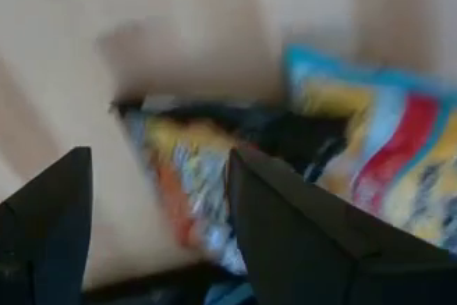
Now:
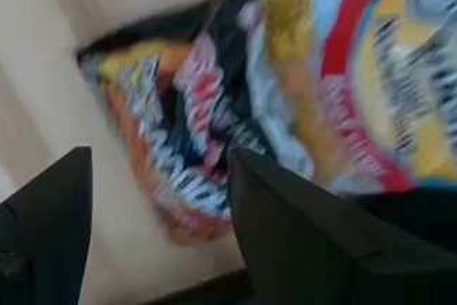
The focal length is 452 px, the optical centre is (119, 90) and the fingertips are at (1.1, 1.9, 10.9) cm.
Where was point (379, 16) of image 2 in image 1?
[431, 157]
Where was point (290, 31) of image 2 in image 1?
[341, 131]
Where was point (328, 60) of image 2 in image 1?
[370, 166]
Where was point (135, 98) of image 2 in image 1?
[191, 180]
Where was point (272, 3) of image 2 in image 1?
[328, 97]
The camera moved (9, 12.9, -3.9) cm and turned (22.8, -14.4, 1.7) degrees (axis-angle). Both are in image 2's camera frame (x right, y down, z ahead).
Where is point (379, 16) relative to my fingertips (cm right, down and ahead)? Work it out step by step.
In image 1: (431, 157)
Lens distortion: small
Corrected for the turn = (431, 157) rotated by (-22.8, 14.4, -1.7) degrees = (735, 402)
Shift in y = 402 − 16 = 386 px
Pixels from centre = 402 − 90 = 312 px
Depth = (focal length × move down − pixels from centre × move ahead) / shift = (452 × 12.9 − 312 × (-3.9)) / 386 = (5830.8 − (-1216.8)) / 386 = 7047.6 / 386 = 18.3 cm
Right of the camera = (x − centre x) × depth / focal length = (379 − 119) × 18.3 / 452 = 10.5 cm
Down from the camera = (y − centre y) × depth / focal length = (16 − 90) × 18.3 / 452 = -3.0 cm
From the fingertips = (right, down, depth) − fingertips = (10.5, -3.0, 18.3) − (1.1, 1.9, 10.9) = (9.4, -4.9, 7.4) cm
Is that point where the fingertips would close? no
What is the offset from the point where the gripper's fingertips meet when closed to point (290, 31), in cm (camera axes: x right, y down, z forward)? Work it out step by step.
In image 1: (341, 131)
Lens distortion: small
Corrected for the turn = (341, 131) rotated by (-22.8, 14.4, -1.7) degrees = (560, 350)
Shift in y = 350 − 31 = 319 px
Pixels from centre = 350 − 90 = 260 px
Depth = (focal length × move down − pixels from centre × move ahead) / shift = (452 × 12.9 − 260 × (-3.9)) / 319 = (5830.8 − (-1014)) / 319 = 6844.8 / 319 = 21.5 cm
Right of the camera = (x − centre x) × depth / focal length = (290 − 119) × 21.5 / 452 = 8.1 cm
Down from the camera = (y − centre y) × depth / focal length = (31 − 90) × 21.5 / 452 = -2.8 cm
From the fingertips = (right, down, depth) − fingertips = (8.1, -2.8, 21.5) − (1.1, 1.9, 10.9) = (7.0, -4.7, 10.6) cm
Is that point where the fingertips would close? no
